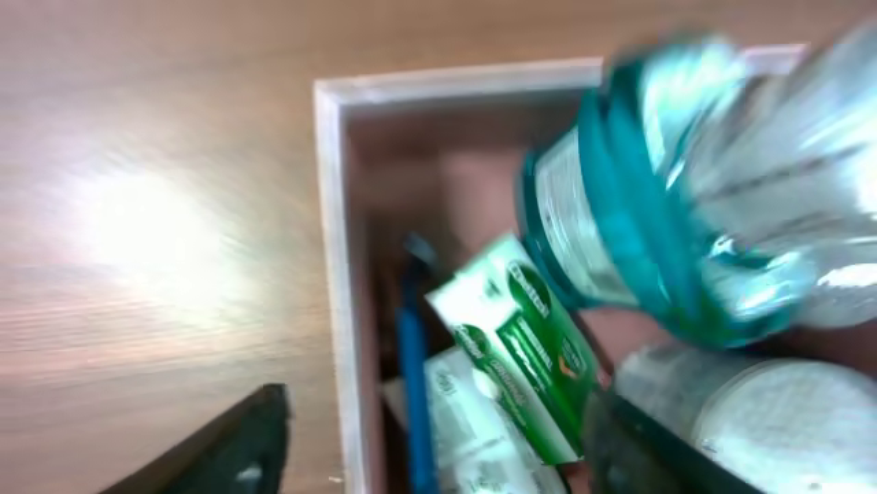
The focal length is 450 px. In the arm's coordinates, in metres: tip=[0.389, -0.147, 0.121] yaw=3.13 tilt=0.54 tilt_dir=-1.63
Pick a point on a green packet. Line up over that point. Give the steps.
Green packet: pixel (500, 310)
Spot straight below the gripper: (429, 339)
Gap right in the image ≈ 0.029 m
Gap up in the image ≈ 0.014 m
Image right, in the arm's axes = (cos(yaw), sin(yaw)) = (cos(3.13), sin(3.13)) = (-1.000, 0.012)
Image up, in the arm's axes = (-sin(yaw), cos(yaw)) = (-0.012, -1.000)
Move = gap right * image right + gap up * image up = 0.029 * (-1.000, 0.012) + 0.014 * (-0.012, -1.000) = (-0.029, -0.014) m
New position = tip + move = (0.389, -0.147) + (-0.029, -0.014) = (0.360, -0.161) m
Length of the move = sqrt((-0.029)^2 + (-0.014)^2) = 0.032 m
Lined up before the move (within 0.02 m)? 0.032 >= 0.02, so no
